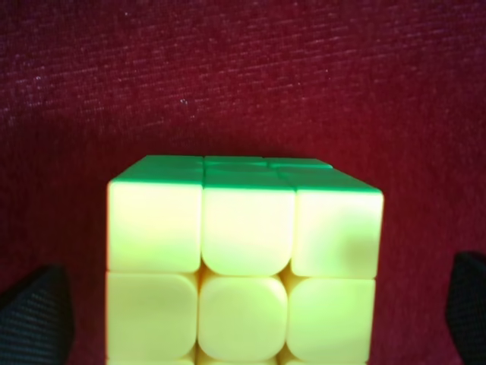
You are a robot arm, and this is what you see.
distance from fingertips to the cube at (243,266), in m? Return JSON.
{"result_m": 0.021}
